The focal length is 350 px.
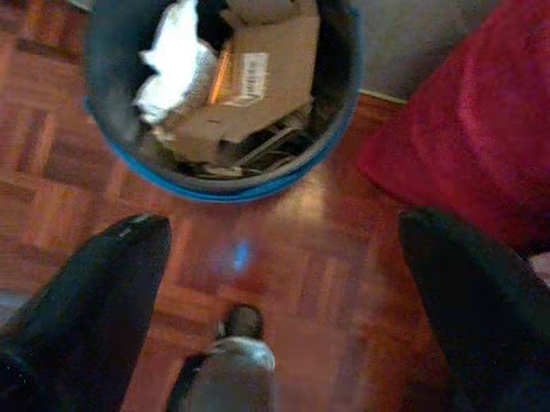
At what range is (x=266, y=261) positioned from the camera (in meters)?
0.63

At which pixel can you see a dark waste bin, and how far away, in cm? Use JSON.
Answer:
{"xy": [225, 190], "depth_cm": 39.1}

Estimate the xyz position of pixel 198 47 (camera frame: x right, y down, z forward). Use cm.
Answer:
(-10.6, -21.7, 47.9)

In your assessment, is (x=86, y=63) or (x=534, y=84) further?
(x=86, y=63)

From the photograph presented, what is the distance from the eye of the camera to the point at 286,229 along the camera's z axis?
2.083ft

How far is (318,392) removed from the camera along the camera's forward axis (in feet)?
2.08

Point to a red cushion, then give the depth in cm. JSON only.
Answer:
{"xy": [464, 112], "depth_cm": 37.8}

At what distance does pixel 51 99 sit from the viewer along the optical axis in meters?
0.64

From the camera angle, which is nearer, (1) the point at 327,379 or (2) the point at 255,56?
(2) the point at 255,56

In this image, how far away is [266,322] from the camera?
634mm

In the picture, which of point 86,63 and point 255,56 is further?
point 255,56

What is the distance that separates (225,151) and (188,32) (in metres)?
0.18

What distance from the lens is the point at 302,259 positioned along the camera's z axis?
635 millimetres

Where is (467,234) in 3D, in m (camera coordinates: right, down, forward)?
(0.042, 0.007, 0.076)

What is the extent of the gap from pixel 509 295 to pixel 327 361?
25.07 inches

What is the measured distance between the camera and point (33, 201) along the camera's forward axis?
63.5cm

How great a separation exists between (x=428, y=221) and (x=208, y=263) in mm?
577

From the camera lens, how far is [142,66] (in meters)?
0.48

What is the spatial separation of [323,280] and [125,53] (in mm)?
475
